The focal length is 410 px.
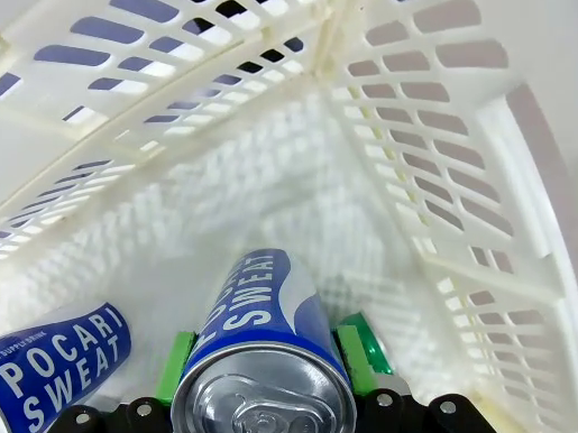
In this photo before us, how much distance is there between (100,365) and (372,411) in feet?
0.499

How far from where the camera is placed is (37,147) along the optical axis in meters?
0.119

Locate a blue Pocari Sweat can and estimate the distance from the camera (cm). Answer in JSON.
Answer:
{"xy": [258, 323], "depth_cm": 11.6}

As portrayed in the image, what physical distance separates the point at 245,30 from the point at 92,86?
0.180ft

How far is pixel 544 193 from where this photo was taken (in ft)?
0.295

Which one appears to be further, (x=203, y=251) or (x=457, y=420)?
(x=203, y=251)

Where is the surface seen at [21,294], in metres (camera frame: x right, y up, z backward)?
(-0.180, -0.051, -0.231)

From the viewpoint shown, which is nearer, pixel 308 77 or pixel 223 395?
pixel 223 395

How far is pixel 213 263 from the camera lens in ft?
0.762

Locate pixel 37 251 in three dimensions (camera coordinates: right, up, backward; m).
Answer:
(-0.163, -0.021, -0.229)

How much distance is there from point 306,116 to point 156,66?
121 mm

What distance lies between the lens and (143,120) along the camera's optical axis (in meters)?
0.158

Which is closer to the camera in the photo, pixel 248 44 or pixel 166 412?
pixel 166 412

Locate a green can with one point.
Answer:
[372, 347]

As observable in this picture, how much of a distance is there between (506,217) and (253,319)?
8.5cm

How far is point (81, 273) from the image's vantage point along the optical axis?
231mm

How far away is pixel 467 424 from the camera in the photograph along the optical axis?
0.088m

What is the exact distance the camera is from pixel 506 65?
0.078 m

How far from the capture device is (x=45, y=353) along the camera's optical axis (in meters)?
0.148
